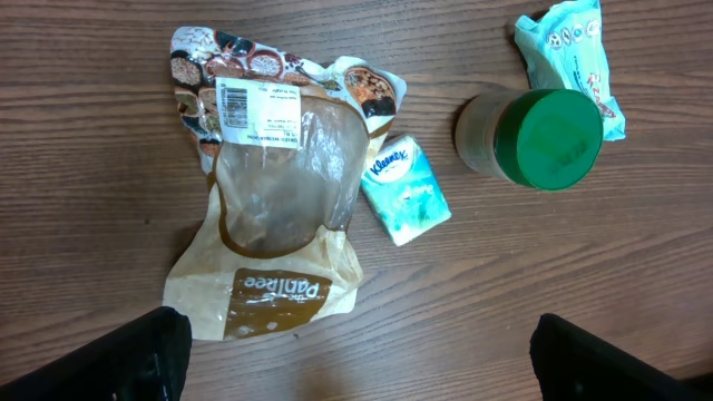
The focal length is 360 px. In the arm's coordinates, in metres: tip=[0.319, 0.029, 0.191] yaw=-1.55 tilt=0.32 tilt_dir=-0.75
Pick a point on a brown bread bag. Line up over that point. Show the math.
Brown bread bag: pixel (279, 201)
Where the gripper would land: (305, 198)
Error right in the image ≈ -0.017 m
Error up in the image ≈ -0.003 m
Image right, in the arm's axes = (cos(yaw), sin(yaw)) = (cos(-1.55), sin(-1.55)) = (0.021, -1.000)
Image up, in the arm's axes = (-sin(yaw), cos(yaw)) = (1.000, 0.021)
Move = error right * image right + error up * image up = -0.017 * (0.021, -1.000) + (-0.003) * (1.000, 0.021) = (-0.003, 0.017) m
New position = tip + move = (0.319, 0.029) + (-0.003, 0.017) = (0.316, 0.046) m
Length of the move = sqrt((-0.003)^2 + 0.017^2) = 0.017 m
Lined up before moving (within 0.02 m)? 0.017 < 0.02, so yes
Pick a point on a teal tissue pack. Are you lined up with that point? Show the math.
Teal tissue pack: pixel (407, 203)
Where the gripper would land: (305, 198)
Error right in the image ≈ 0.079 m
Error up in the image ≈ -0.010 m
Image right, in the arm's axes = (cos(yaw), sin(yaw)) = (cos(-1.55), sin(-1.55)) = (0.021, -1.000)
Image up, in the arm's axes = (-sin(yaw), cos(yaw)) = (1.000, 0.021)
Move = error right * image right + error up * image up = 0.079 * (0.021, -1.000) + (-0.010) * (1.000, 0.021) = (-0.008, -0.079) m
New position = tip + move = (0.319, 0.029) + (-0.008, -0.079) = (0.311, -0.050) m
Length of the move = sqrt((-0.008)^2 + (-0.079)^2) = 0.079 m
Lined up (within 0.02 m)? 0.079 >= 0.02, so no
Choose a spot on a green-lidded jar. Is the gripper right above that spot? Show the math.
Green-lidded jar: pixel (539, 140)
Where the gripper would land: (305, 198)
Error right in the image ≈ 0.146 m
Error up in the image ≈ 0.041 m
Image right, in the arm's axes = (cos(yaw), sin(yaw)) = (cos(-1.55), sin(-1.55)) = (0.021, -1.000)
Image up, in the arm's axes = (-sin(yaw), cos(yaw)) = (1.000, 0.021)
Move = error right * image right + error up * image up = 0.146 * (0.021, -1.000) + 0.041 * (1.000, 0.021) = (0.044, -0.145) m
New position = tip + move = (0.319, 0.029) + (0.044, -0.145) = (0.363, -0.116) m
Length of the move = sqrt(0.044^2 + (-0.145)^2) = 0.152 m
Lined up (within 0.02 m)? 0.152 >= 0.02, so no
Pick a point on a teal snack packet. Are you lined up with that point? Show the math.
Teal snack packet: pixel (568, 50)
Where the gripper would land: (305, 198)
Error right in the image ≈ 0.209 m
Error up in the image ≈ 0.108 m
Image right, in the arm's axes = (cos(yaw), sin(yaw)) = (cos(-1.55), sin(-1.55)) = (0.021, -1.000)
Image up, in the arm's axes = (-sin(yaw), cos(yaw)) = (1.000, 0.021)
Move = error right * image right + error up * image up = 0.209 * (0.021, -1.000) + 0.108 * (1.000, 0.021) = (0.112, -0.207) m
New position = tip + move = (0.319, 0.029) + (0.112, -0.207) = (0.431, -0.178) m
Length of the move = sqrt(0.112^2 + (-0.207)^2) = 0.235 m
Lined up (within 0.02 m)? 0.235 >= 0.02, so no
